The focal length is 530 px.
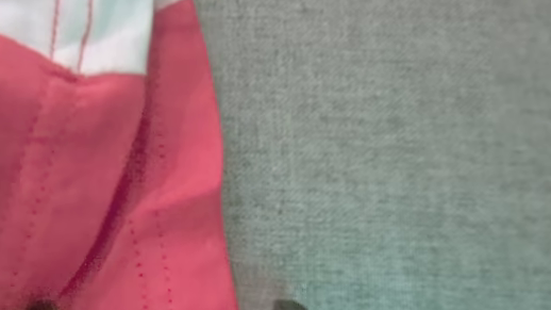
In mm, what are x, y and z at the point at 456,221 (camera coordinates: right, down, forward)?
(32, 12, 103)

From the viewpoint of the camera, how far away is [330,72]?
0.115m

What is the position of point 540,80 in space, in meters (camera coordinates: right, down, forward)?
(0.049, -0.013, 0.117)

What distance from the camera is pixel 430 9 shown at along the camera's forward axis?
0.123 metres

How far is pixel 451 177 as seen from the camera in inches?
4.18

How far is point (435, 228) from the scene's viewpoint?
0.333 feet

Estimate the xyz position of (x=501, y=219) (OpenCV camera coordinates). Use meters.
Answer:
(0.039, 0.012, 0.103)

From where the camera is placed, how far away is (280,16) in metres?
0.121

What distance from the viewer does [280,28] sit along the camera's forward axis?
12.0cm

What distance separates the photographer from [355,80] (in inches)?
4.52

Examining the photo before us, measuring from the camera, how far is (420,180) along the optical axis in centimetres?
10.6

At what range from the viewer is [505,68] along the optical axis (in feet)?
0.385
